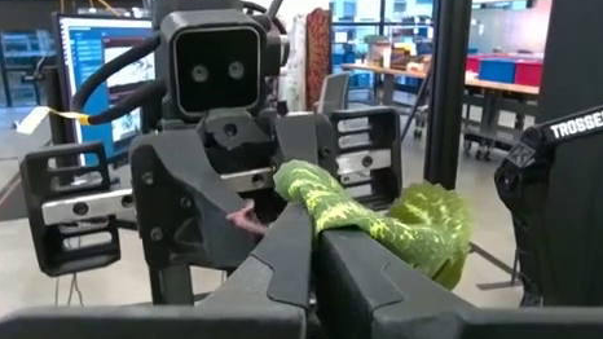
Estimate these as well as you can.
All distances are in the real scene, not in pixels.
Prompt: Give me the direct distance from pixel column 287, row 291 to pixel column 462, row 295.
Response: About 276 centimetres

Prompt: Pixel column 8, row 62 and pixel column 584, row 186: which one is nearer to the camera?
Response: Pixel column 584, row 186

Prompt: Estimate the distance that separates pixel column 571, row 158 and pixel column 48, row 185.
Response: About 245 centimetres

